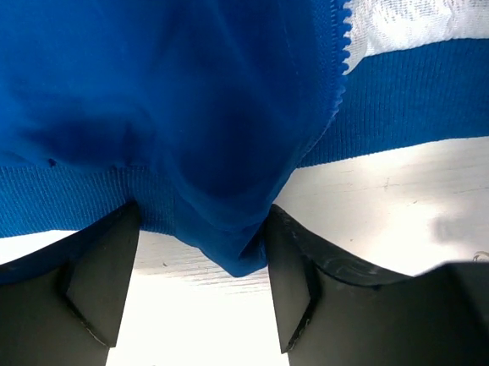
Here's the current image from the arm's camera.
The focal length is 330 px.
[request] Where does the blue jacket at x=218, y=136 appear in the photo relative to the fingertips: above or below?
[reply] In the photo, the blue jacket at x=218, y=136 is above the fingertips.
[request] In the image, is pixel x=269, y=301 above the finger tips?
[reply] No.
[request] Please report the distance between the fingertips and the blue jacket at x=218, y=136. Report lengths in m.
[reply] Something like 0.050 m.
